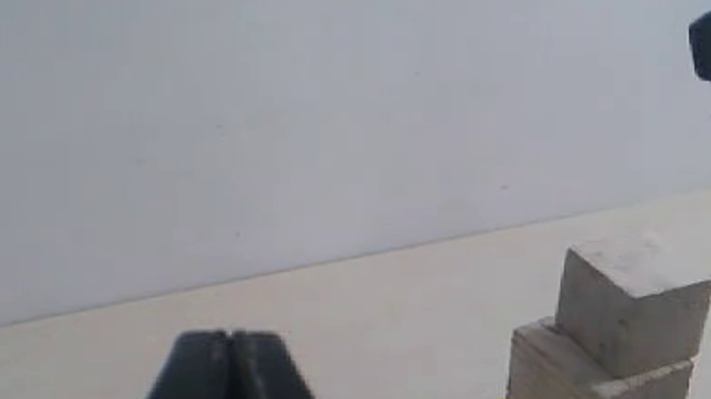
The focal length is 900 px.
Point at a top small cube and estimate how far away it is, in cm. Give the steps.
Position in the image: (632, 307)
Opposite edges: (619, 376), (647, 235)
Span in pixels = √((647 - 619)² + (376 - 235)²) = 144 px
Actual span ≈ 6.0 cm
Distance from the camera = focal length × actual span / span in pixels = 900 × 6.0 / 144 = 37.5 cm
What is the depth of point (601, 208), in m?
0.84
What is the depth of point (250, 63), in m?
0.68
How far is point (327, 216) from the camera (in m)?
0.76
